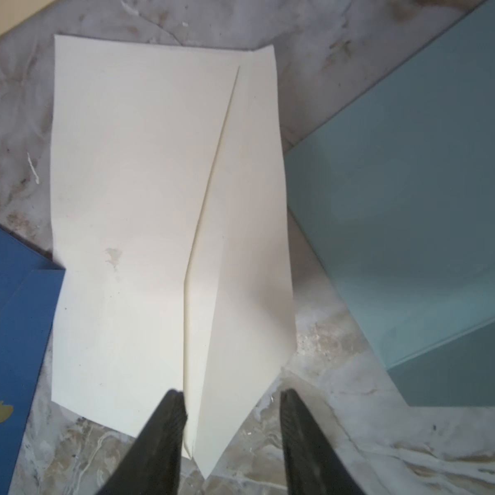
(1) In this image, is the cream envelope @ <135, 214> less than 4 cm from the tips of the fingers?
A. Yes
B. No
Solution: B
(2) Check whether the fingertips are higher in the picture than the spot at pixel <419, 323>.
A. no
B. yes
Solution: A
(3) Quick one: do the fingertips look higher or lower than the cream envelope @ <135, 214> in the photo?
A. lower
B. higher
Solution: A
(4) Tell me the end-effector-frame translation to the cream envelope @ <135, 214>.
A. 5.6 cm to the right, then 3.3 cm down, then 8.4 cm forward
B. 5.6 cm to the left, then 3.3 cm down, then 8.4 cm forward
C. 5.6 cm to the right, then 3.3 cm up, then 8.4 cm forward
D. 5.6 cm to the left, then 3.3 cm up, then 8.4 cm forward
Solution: D
